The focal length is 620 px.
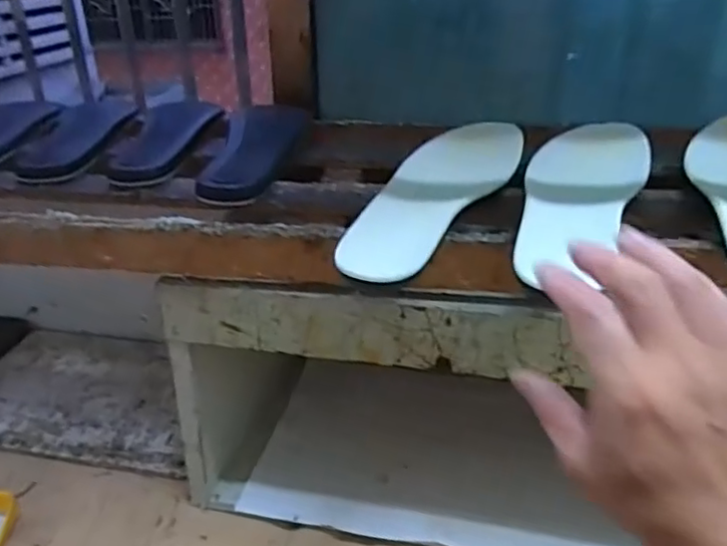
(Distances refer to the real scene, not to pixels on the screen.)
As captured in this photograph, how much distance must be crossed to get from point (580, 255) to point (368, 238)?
15.9 centimetres

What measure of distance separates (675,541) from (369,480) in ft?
1.458

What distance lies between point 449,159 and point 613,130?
15.0cm

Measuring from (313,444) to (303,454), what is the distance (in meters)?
0.017

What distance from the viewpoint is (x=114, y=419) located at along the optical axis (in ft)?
2.537

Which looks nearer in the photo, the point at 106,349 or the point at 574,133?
the point at 574,133

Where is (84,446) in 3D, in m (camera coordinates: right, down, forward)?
(-0.344, 0.213, 0.733)

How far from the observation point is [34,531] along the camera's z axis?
0.630 meters

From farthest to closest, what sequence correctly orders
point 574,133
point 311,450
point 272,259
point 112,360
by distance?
point 112,360
point 311,450
point 574,133
point 272,259

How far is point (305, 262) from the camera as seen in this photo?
508 mm

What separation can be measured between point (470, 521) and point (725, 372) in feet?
1.434

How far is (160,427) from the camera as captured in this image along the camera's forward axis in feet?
2.501

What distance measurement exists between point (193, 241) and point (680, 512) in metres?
0.387

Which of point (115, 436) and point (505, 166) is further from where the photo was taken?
point (115, 436)

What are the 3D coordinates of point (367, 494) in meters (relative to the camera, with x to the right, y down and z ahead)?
(0.002, 0.245, 0.677)

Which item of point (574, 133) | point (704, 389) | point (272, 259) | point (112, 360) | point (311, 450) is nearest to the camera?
point (704, 389)

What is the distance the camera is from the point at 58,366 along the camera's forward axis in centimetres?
86.5

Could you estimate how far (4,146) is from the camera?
65.5 cm

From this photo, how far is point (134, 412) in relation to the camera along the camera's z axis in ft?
2.586

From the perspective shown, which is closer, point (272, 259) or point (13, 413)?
point (272, 259)

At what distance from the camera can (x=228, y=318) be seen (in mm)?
545

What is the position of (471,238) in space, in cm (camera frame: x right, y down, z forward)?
(8.0, -2.5, 48.1)

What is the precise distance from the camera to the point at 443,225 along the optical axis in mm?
466
